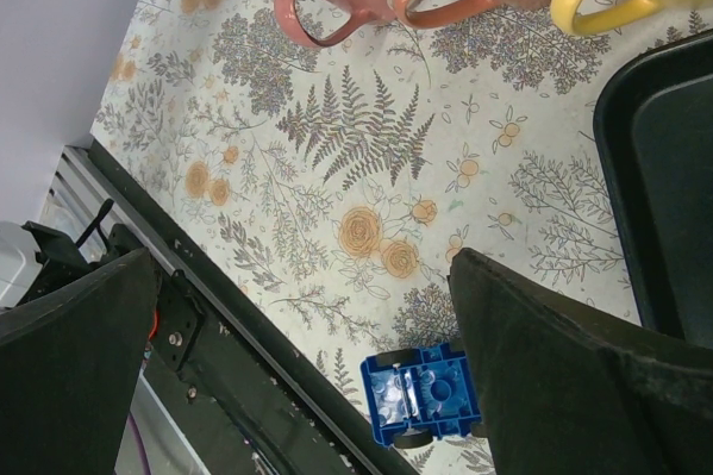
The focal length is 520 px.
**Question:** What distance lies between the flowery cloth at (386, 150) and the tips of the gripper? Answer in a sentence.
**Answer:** The distance separating the flowery cloth from the fingertips is 26.0 centimeters.

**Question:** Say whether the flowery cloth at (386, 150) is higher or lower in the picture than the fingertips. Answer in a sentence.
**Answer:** In the picture, the flowery cloth at (386, 150) appears higher than the fingertips.

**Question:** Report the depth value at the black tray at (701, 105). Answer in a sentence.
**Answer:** The distance between the lens and the black tray at (701, 105) is 27.1 centimeters.

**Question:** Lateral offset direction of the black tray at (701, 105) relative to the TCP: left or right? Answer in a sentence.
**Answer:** The side of the gripper that the black tray at (701, 105) is on is the right.

